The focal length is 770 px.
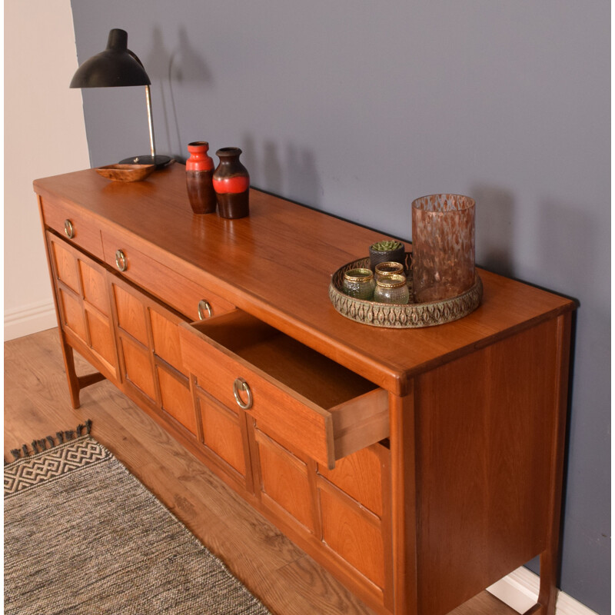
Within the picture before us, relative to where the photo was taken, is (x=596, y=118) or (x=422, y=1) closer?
(x=596, y=118)

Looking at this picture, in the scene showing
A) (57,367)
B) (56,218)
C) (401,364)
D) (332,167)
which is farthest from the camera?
(57,367)

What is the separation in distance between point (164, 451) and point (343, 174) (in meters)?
1.05

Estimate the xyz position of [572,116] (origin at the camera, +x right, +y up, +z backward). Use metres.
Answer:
(0.45, 0.32, -1.29)

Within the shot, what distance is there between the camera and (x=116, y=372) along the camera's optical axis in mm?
2242

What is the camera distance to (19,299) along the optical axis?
318 cm

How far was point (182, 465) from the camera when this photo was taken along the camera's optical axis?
89.4 inches

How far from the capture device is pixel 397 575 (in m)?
1.31

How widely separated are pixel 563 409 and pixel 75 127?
7.78 ft

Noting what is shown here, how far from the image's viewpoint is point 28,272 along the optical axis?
3.17 m

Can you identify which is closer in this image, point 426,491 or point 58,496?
point 426,491

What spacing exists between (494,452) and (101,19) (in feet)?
7.13

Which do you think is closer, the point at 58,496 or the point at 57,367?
the point at 58,496

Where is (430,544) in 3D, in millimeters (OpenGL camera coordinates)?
(212, -408, -1319)

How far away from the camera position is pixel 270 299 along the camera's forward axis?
1.44 metres

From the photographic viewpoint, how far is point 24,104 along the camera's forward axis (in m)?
2.97

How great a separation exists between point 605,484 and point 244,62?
1.39 metres

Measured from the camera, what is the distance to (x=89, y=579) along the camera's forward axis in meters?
1.87

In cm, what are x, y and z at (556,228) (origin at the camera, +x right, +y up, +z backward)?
(45, 14, -138)

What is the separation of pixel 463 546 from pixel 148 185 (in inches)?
54.8

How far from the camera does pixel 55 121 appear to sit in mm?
3053

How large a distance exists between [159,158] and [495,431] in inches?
60.4

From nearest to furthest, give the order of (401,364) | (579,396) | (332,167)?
(401,364), (579,396), (332,167)
